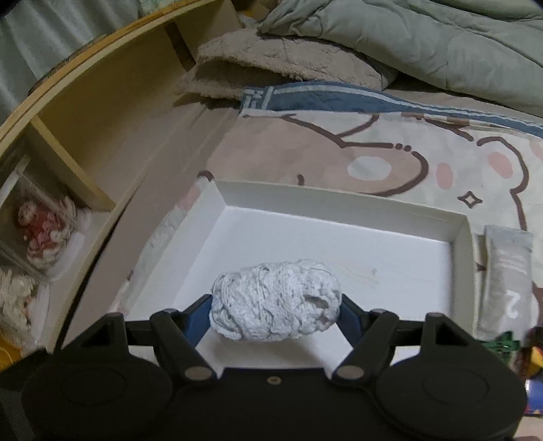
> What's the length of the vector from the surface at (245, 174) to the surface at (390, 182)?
About 0.212m.
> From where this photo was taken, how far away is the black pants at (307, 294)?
I can't tell, because I don't see any black pants.
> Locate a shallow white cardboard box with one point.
(340, 195)
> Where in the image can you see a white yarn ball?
(274, 301)
